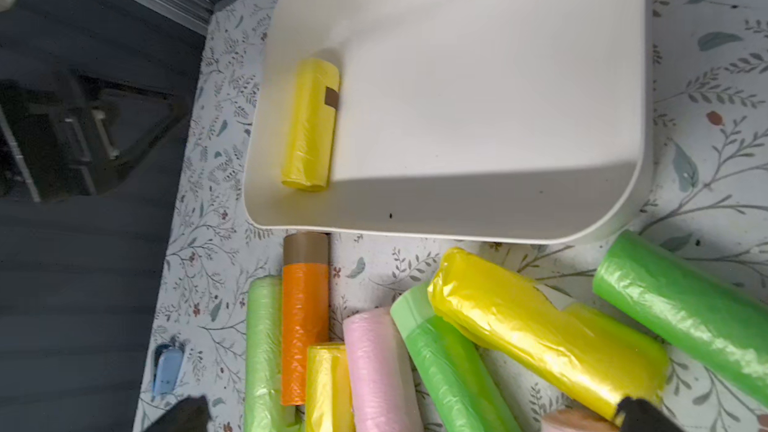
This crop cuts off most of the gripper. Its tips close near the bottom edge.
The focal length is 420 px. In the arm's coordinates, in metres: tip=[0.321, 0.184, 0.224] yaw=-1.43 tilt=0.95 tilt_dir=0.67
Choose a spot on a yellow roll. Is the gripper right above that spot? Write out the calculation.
Yellow roll: pixel (591, 354)
Going straight down, the gripper lands at: (602, 371)
Gap right in the image ≈ -0.005 m
Gap up in the image ≈ 0.009 m
Image right, in the arm's axes = (cos(yaw), sin(yaw)) = (cos(-1.43), sin(-1.43)) = (0.140, -0.990)
Image up, in the arm's axes = (-sin(yaw), cos(yaw)) = (0.990, 0.140)
Move = gap right · image right + gap up · image up = -0.005 · (0.140, -0.990) + 0.009 · (0.990, 0.140) = (0.008, 0.006) m
New position = tip + move = (0.321, 0.184) + (0.008, 0.006) = (0.329, 0.190) m
Length of the move = √(0.008² + 0.006²) = 0.010 m
Lined up (within 0.02 m)? 0.010 < 0.02, so yes
